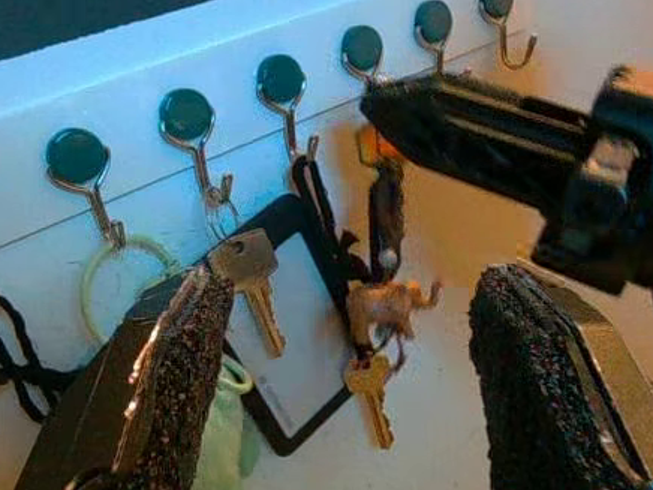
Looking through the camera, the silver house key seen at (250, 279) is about 0.24 metres away.
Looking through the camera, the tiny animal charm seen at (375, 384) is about 0.29 metres away.
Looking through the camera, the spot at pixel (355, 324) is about 0.28 metres away.
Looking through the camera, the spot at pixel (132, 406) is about 0.07 metres away.
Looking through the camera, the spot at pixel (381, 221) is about 0.27 metres away.
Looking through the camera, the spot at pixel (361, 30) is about 0.26 metres away.
